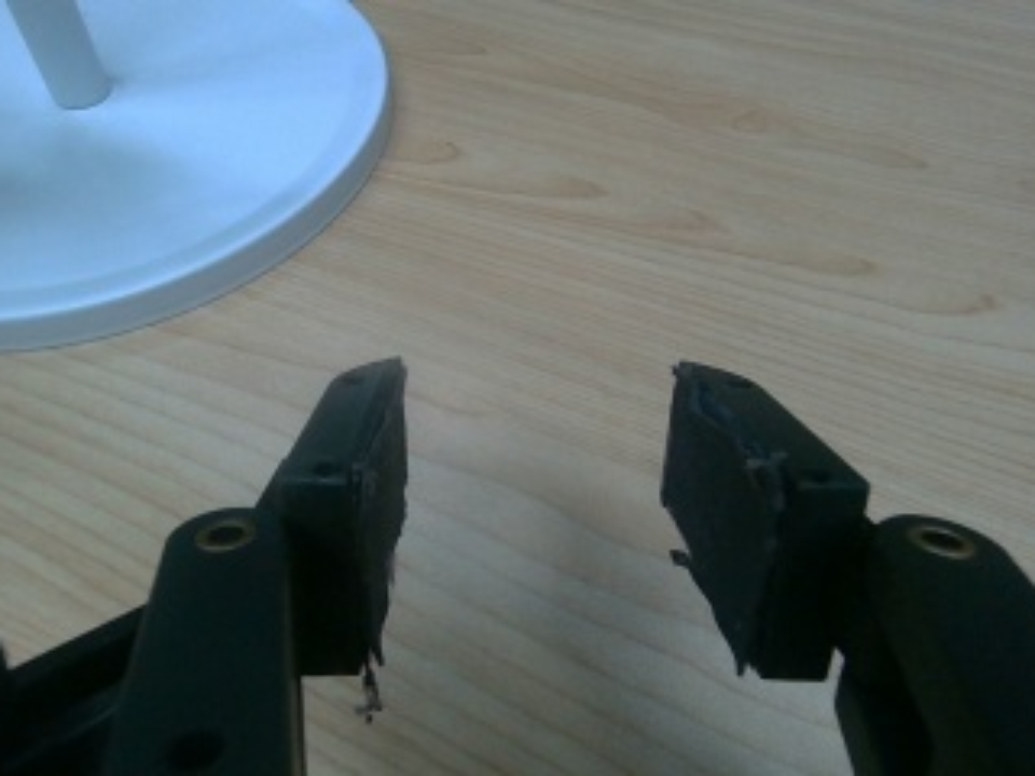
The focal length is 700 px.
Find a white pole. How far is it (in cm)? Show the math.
Pixel: (76, 72)
Edge pixels: (33, 60), (86, 36)
Apparent span = √((86 - 33)² + (60 - 36)²) = 58 px
Physical span ≈ 1.9 cm
Depth = focal length × physical span / apparent span = 700 × 1.9 / 58 = 22.9 cm
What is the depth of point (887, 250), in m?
0.211
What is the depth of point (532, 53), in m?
0.272
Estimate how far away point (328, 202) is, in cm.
21.3
